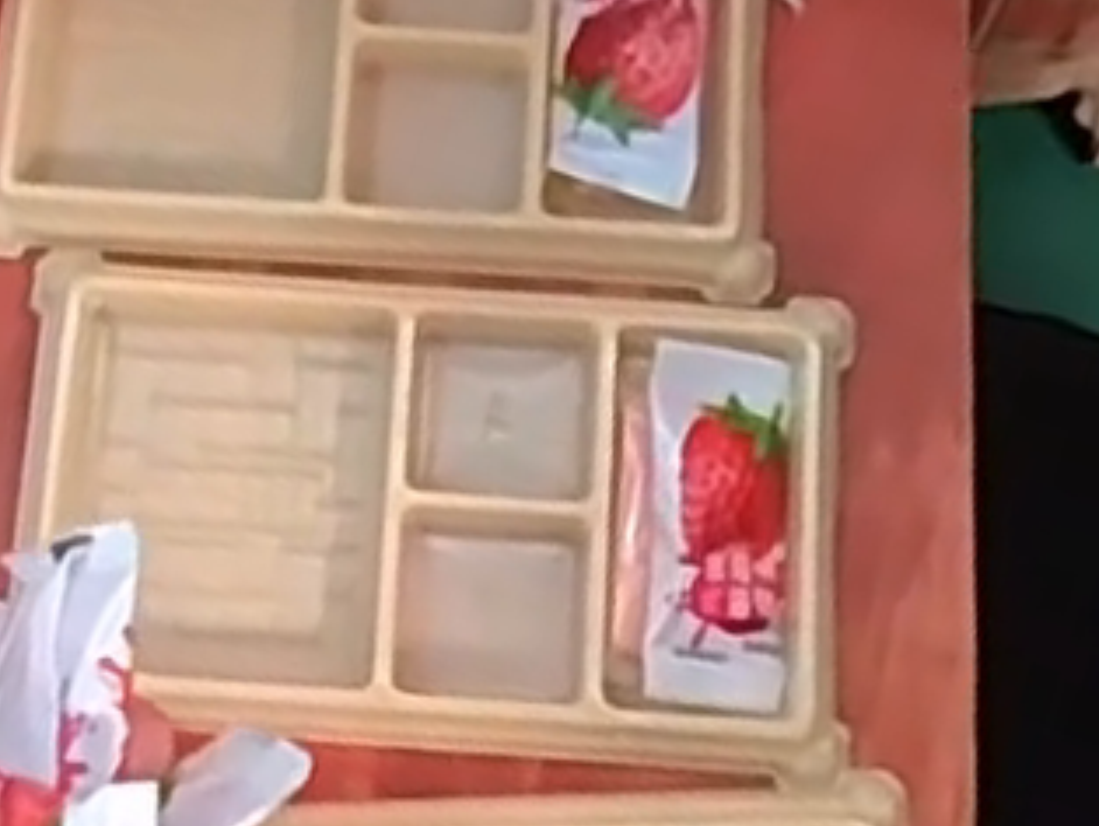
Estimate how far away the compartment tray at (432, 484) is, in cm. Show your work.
Endpoints: (18, 488), (835, 544)
Real size ≈ 13.6 cm
Size in pixels = √((835 - 18)² + (544 - 488)²) = 819 px
Focal length ≈ 2090 px
Distance from the camera = focal length × real size / size in pixels = 2090 × 13.6 / 819 = 34.7 cm
